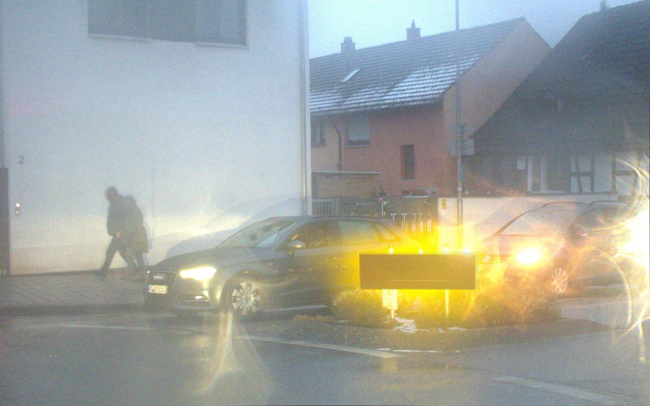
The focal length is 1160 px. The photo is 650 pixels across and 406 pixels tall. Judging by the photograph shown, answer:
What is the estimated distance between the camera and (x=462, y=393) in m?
9.45

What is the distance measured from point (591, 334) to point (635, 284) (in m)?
6.61

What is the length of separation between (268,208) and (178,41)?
412cm

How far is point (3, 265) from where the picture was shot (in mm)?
21420

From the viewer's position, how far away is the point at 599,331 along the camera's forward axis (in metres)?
13.4

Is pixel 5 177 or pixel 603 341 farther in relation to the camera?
pixel 5 177

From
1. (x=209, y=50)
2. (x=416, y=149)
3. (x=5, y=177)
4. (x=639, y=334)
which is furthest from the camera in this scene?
(x=416, y=149)

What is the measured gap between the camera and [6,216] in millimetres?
21360

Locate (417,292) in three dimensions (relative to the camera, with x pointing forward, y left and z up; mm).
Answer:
(13067, -1067, -1053)

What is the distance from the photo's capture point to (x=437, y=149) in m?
48.5

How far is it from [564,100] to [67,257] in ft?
83.1

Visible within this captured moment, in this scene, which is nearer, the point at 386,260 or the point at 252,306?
the point at 386,260

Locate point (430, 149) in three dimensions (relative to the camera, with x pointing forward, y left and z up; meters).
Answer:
(48.73, -4.53, 2.06)

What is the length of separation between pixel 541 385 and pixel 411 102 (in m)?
39.8

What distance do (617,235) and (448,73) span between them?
3111 cm

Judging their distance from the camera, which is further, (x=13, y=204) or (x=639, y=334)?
(x=13, y=204)

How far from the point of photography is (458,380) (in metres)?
9.97

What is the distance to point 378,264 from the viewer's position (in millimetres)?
13018

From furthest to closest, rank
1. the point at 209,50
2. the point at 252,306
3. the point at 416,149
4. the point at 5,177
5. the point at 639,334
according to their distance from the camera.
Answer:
1. the point at 416,149
2. the point at 209,50
3. the point at 5,177
4. the point at 252,306
5. the point at 639,334

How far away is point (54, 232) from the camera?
2192cm

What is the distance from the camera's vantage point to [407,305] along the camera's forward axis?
14530 millimetres

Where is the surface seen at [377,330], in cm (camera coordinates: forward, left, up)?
(1290, -61, -146)

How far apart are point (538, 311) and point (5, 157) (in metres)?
12.2
